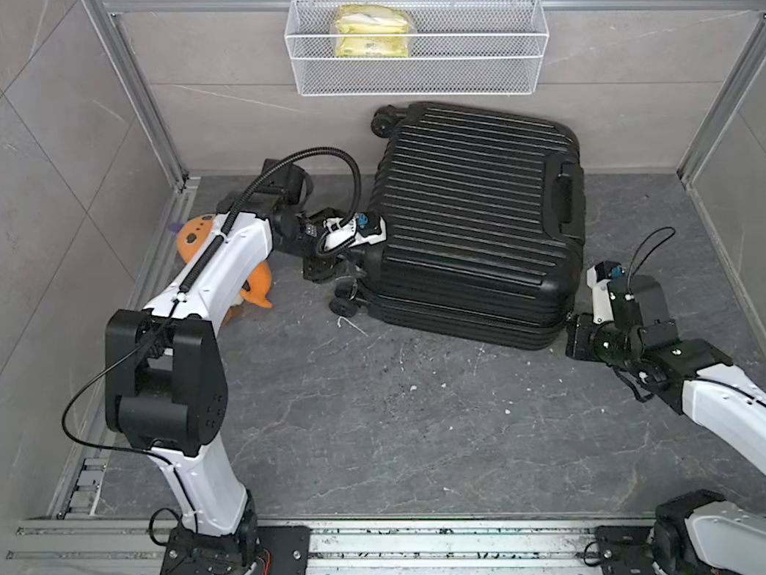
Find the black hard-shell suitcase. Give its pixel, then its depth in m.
(479, 217), 0.886 m
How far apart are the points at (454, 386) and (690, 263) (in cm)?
55.6
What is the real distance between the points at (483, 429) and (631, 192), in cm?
64.5
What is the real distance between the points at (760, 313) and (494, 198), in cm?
60.9
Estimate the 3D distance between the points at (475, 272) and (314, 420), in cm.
36.2
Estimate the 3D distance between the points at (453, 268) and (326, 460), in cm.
36.2
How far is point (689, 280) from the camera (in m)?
1.055
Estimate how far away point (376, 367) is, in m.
0.937
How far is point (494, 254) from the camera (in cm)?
83.4
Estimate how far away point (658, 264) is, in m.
1.075
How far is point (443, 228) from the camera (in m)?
0.859
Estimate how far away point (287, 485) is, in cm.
81.6
